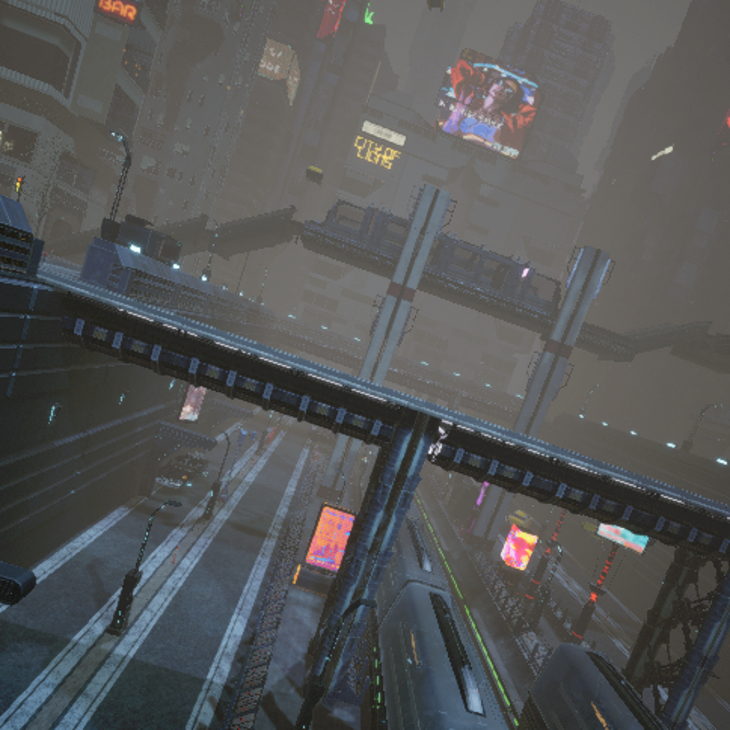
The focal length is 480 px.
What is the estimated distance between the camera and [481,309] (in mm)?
44920

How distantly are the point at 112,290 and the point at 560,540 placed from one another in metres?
51.5

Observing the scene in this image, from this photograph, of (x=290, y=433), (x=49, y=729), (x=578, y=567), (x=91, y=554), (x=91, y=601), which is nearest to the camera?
(x=49, y=729)

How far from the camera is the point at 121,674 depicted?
51.7 feet

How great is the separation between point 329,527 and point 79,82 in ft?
142

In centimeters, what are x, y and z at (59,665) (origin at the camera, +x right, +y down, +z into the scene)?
(-1032, 1019, 1533)

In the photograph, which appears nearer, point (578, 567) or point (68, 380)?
point (68, 380)

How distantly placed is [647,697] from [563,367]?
23.9 m

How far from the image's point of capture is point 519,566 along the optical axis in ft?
126

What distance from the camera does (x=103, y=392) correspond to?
70.9 feet

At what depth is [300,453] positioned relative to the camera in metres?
53.3

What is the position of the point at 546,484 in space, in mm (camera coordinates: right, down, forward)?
(6639, 4450, 17358)

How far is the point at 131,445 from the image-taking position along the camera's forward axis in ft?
87.1

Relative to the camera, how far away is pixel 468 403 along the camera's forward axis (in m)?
67.7

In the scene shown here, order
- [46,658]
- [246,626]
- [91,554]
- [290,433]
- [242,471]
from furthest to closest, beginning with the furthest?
[290,433], [242,471], [91,554], [246,626], [46,658]

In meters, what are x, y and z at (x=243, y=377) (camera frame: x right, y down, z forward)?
(-4.24, 0.52, 16.83)

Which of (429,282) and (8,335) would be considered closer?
(8,335)

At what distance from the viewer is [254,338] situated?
5111cm

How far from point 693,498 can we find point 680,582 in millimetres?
4576

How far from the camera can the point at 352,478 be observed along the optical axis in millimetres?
48249

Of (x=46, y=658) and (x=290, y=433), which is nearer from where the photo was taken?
(x=46, y=658)

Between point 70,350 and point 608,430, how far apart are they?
52.9 m

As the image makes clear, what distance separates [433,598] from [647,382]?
6789cm
